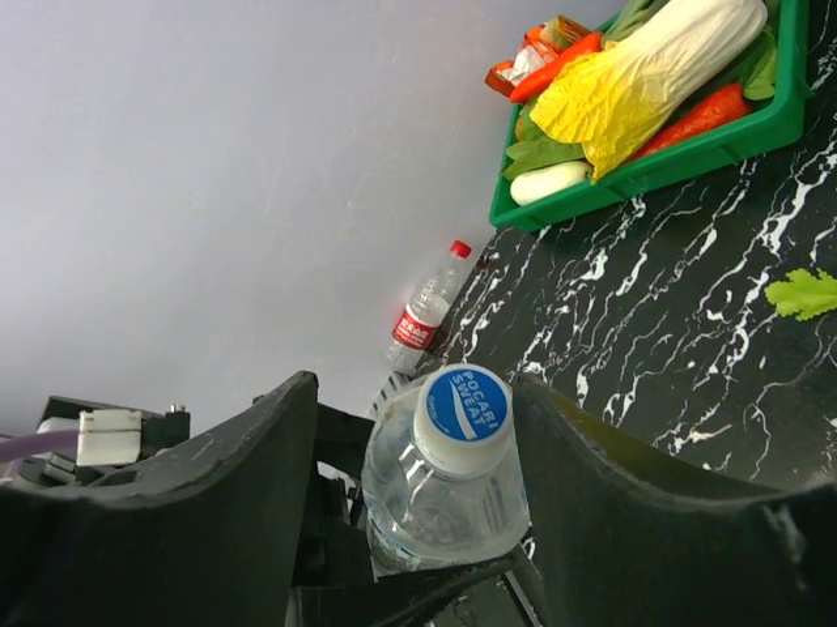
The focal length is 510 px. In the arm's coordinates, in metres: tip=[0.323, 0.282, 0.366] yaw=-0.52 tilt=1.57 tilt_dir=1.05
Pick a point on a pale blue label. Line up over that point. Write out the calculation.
Pale blue label: pixel (466, 399)
Going straight down, the gripper lands at: (446, 397)
Offset right in the picture ≈ 0.002 m
Offset up in the picture ≈ 0.001 m
Picture right, in the arm's axes = (cos(yaw), sin(yaw)) = (cos(-0.52), sin(-0.52)) = (0.868, -0.497)
Picture up, in the arm's axes = (-sin(yaw), cos(yaw)) = (0.497, 0.868)
Move = offset right × picture right + offset up × picture up = 0.002 × (0.868, -0.497) + 0.001 × (0.497, 0.868) = (0.002, 0.000) m
Target = tip + move = (0.323, 0.282) + (0.002, 0.000) = (0.325, 0.282) m
Distance to move = √(0.002² + 0.000²) = 0.002 m
Lined up before moving (within 0.02 m)? 0.002 < 0.02, so yes
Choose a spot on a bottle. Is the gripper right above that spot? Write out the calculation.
Bottle: pixel (442, 477)
Going straight down, the gripper lands at: (446, 397)
Offset right in the picture ≈ -0.020 m
Offset up in the picture ≈ -0.015 m
Picture right, in the arm's axes = (cos(yaw), sin(yaw)) = (cos(-0.52), sin(-0.52)) = (0.868, -0.497)
Picture up, in the arm's axes = (-sin(yaw), cos(yaw)) = (0.497, 0.868)
Move = offset right × picture right + offset up × picture up = -0.020 × (0.868, -0.497) + (-0.015) × (0.497, 0.868) = (-0.025, -0.003) m
Target = tip + move = (0.323, 0.282) + (-0.025, -0.003) = (0.298, 0.279) m
Distance to move = √((-0.025)² + (-0.003)²) = 0.025 m
Lined up (within 0.02 m)? 0.025 ≥ 0.02, so no
